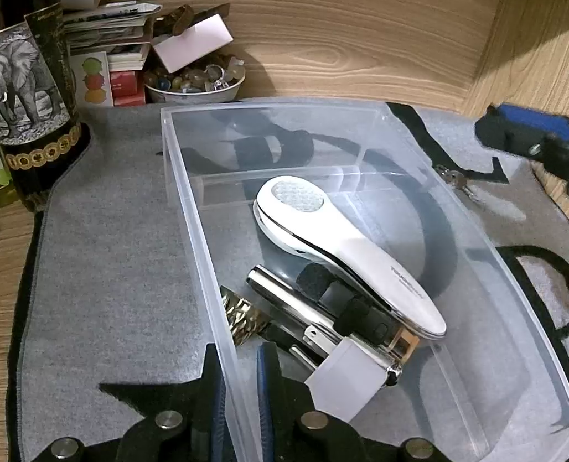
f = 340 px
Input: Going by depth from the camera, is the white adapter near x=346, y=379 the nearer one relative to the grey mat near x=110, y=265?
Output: yes
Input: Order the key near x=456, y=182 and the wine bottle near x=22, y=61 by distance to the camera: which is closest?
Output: wine bottle
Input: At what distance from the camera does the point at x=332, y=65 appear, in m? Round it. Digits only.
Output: 0.43
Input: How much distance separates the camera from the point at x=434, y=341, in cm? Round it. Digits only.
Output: 21
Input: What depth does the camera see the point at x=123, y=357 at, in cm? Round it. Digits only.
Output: 16
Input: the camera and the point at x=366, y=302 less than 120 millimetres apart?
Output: no
